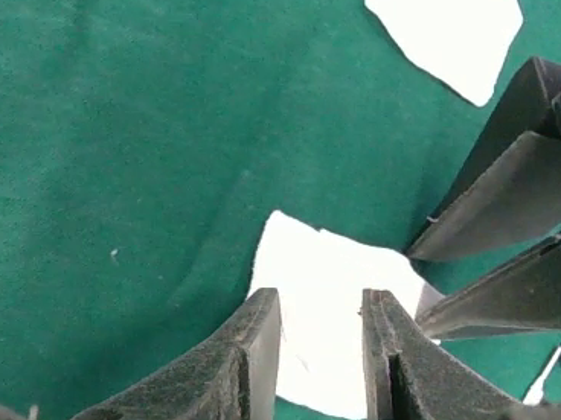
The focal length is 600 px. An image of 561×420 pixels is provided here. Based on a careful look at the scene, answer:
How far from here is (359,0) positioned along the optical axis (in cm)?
19.6

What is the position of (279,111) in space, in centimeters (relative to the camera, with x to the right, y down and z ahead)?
(0.0, -2.9, 17.8)

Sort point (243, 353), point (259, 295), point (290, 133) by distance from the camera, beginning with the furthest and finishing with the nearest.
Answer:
1. point (290, 133)
2. point (259, 295)
3. point (243, 353)

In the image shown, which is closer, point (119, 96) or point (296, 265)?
point (119, 96)

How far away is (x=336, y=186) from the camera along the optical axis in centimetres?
18.7

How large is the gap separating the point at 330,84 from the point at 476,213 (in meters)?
0.061

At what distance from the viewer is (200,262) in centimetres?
16.2

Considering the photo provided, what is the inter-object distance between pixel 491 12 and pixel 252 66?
0.110 m

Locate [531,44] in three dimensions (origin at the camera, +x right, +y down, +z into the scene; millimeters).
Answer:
(107, -71, 247)

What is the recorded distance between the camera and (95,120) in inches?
5.93

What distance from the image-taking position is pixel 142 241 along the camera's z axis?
0.155 m

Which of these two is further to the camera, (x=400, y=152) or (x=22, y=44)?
(x=400, y=152)

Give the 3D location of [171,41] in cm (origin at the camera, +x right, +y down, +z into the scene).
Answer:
(-2.8, -4.4, 16.2)

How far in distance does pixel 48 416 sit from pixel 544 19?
0.791ft

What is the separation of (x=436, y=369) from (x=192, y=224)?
89mm

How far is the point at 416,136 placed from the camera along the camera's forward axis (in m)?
0.208

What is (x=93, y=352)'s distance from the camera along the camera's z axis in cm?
14.7

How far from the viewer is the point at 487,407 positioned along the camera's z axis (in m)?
0.071

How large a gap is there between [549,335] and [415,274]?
0.286 feet

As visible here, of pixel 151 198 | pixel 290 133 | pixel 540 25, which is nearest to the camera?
pixel 151 198

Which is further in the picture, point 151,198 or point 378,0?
point 378,0

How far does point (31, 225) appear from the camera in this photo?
14.2 cm
